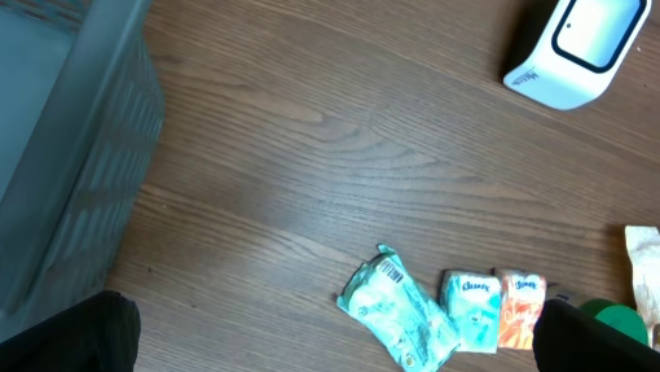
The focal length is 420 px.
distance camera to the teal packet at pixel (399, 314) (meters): 0.411
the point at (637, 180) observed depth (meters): 0.491
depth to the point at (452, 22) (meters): 0.452
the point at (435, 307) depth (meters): 0.409
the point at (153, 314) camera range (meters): 0.397
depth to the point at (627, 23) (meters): 0.397
